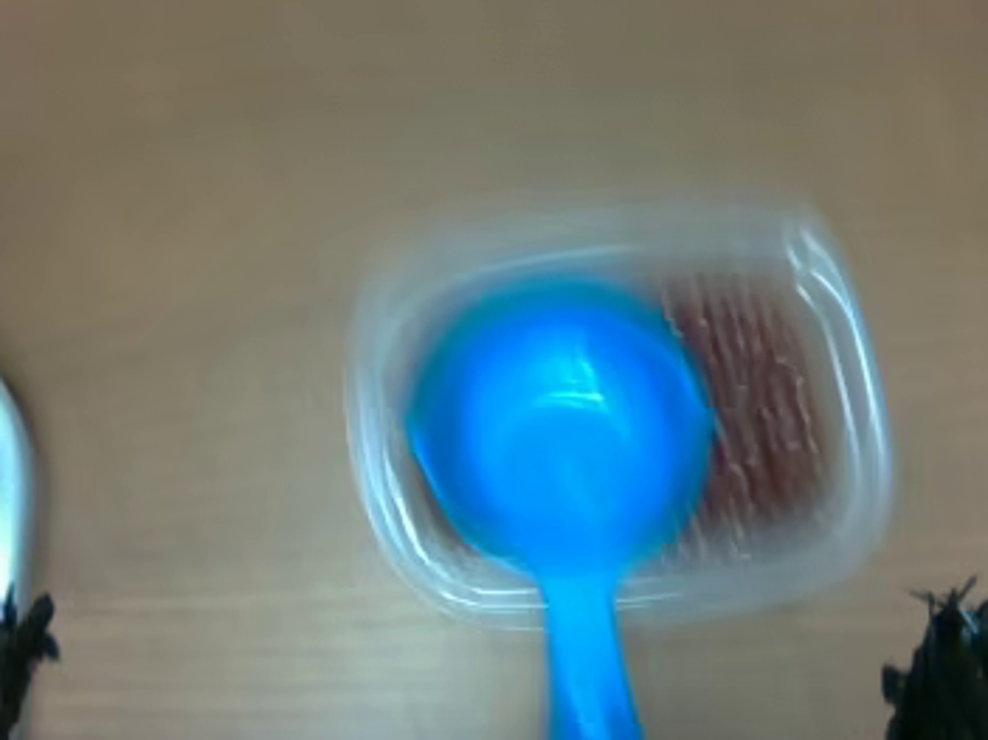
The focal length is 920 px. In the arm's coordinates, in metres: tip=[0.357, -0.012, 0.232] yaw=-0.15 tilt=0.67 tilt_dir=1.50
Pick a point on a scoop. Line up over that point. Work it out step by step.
Scoop: pixel (558, 415)
Going straight down, the gripper lands at: (514, 579)
Gap right in the picture ≈ 0.016 m
Gap up in the picture ≈ 0.056 m
Picture right, in the arm's axes = (cos(yaw), sin(yaw)) = (cos(-0.15), sin(-0.15)) = (0.989, -0.149)
Picture up, in the arm's axes = (-sin(yaw), cos(yaw)) = (0.149, 0.989)
Move = gap right · picture right + gap up · picture up = 0.016 · (0.989, -0.149) + 0.056 · (0.149, 0.989) = (0.024, 0.053) m
New position = tip + move = (0.357, -0.012) + (0.024, 0.053) = (0.381, 0.041) m
Length of the move = √(0.024² + 0.053²) = 0.058 m
Lined up before moving (within 0.02 m)? 0.058 ≥ 0.02, so no
